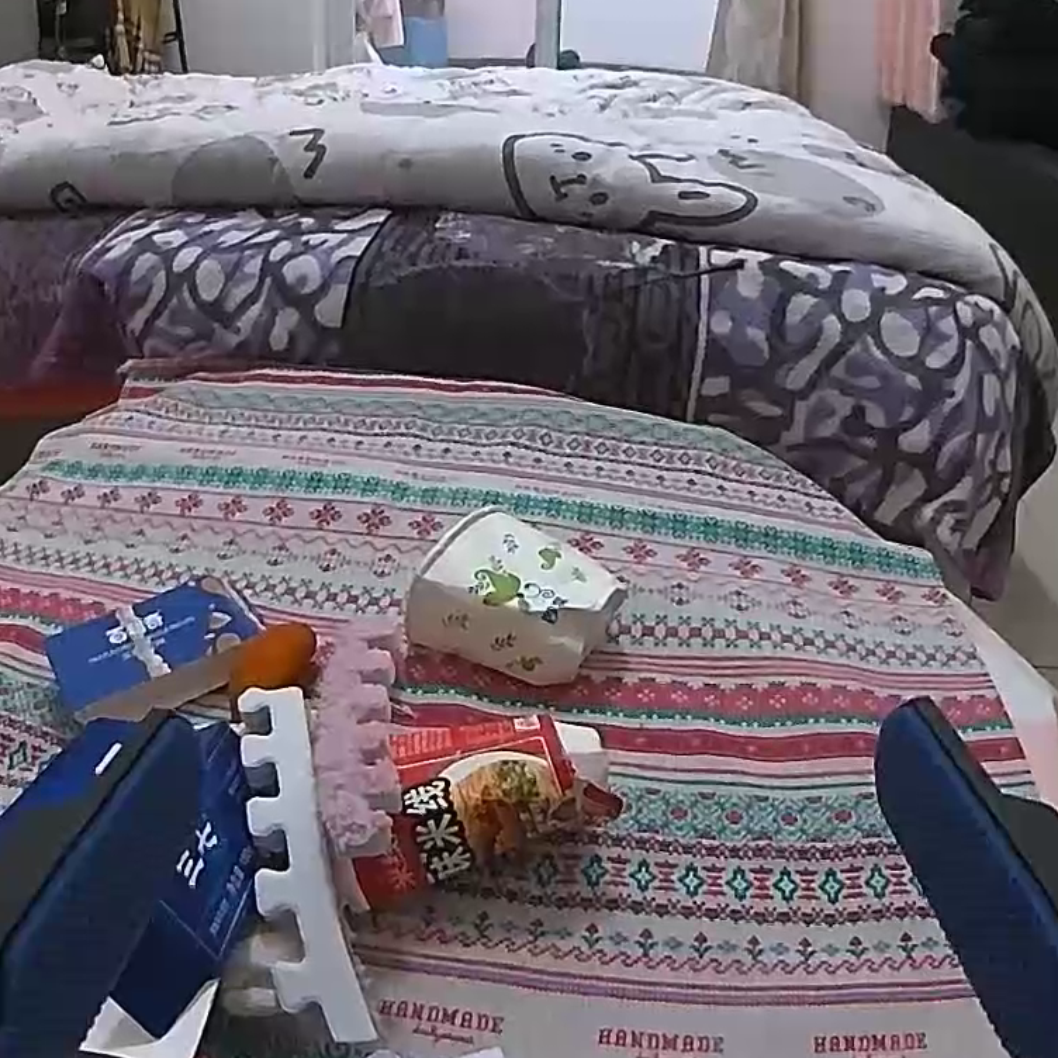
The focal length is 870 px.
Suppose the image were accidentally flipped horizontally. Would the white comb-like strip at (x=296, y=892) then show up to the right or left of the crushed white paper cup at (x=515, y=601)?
Right.
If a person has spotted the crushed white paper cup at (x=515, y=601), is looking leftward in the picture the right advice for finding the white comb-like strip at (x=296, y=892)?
Yes.
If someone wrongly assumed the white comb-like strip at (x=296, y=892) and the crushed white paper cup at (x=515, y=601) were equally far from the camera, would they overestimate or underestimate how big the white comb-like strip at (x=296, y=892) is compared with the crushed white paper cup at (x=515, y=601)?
Overestimate.
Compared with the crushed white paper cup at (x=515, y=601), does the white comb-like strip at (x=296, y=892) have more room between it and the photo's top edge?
Yes.
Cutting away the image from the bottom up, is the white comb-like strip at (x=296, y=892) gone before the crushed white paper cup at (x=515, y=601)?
Yes.
